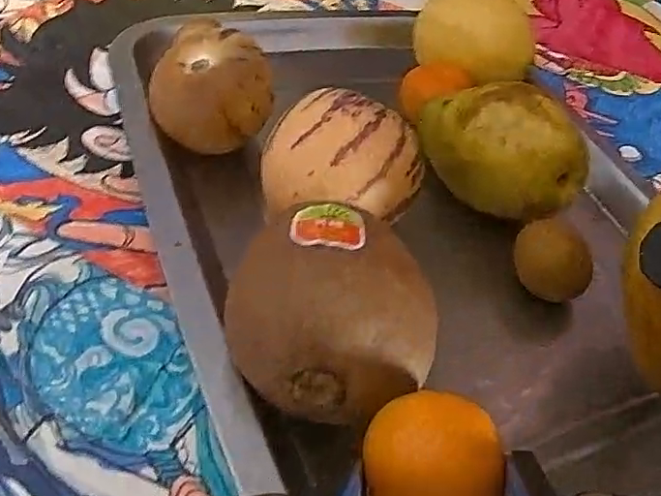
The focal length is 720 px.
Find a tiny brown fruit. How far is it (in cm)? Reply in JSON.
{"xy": [554, 259], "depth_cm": 23.9}
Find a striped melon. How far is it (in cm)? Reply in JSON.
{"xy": [343, 157], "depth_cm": 21.4}
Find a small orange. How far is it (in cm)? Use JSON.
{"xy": [433, 464], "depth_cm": 13.8}
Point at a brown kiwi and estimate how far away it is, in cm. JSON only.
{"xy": [331, 326], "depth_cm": 16.3}
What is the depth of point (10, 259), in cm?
19.6
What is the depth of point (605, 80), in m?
0.38
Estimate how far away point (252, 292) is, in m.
0.17
